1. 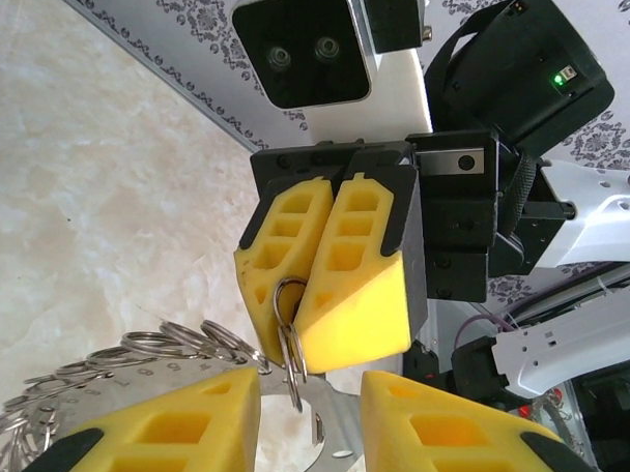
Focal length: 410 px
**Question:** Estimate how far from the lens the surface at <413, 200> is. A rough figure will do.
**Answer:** Close to 13cm.

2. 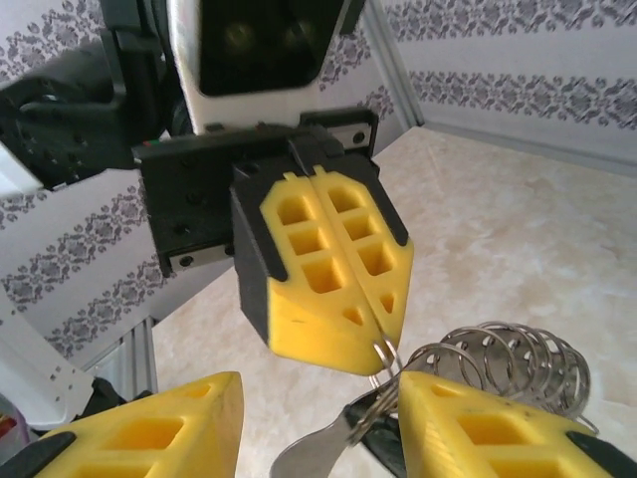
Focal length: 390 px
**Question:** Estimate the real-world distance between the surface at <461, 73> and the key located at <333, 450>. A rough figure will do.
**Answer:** Estimated: 72cm.

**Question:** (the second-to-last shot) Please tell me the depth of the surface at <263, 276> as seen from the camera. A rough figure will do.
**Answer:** Maybe 12cm.

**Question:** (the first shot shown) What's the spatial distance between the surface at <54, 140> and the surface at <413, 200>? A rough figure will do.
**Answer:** About 41cm apart.

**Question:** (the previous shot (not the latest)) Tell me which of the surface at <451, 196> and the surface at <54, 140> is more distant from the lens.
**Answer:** It would be the surface at <54, 140>.

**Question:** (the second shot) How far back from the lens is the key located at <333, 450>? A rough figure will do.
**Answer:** Estimated at 12cm.

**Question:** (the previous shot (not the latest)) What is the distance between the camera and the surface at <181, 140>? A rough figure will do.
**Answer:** About 53cm.

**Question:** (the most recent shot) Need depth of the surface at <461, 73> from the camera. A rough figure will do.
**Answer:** Approximately 69cm.

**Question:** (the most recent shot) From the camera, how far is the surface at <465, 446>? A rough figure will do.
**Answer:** It's roughly 6cm from the lens.

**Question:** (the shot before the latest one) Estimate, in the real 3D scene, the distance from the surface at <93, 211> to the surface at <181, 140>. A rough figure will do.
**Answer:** My estimate is 17cm.

